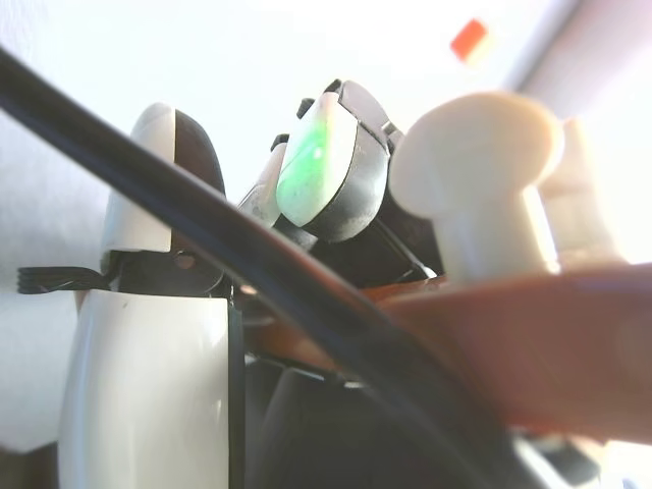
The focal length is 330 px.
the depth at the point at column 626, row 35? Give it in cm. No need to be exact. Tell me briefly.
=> Estimated at 28 centimetres.
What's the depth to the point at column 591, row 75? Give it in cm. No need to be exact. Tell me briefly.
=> Approximately 31 centimetres.
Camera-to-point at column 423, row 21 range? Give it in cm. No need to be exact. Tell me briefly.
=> It's roughly 24 centimetres from the lens.
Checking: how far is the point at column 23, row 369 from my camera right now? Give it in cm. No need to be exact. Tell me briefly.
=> It's about 31 centimetres away.
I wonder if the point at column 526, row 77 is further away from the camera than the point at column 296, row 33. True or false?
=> true
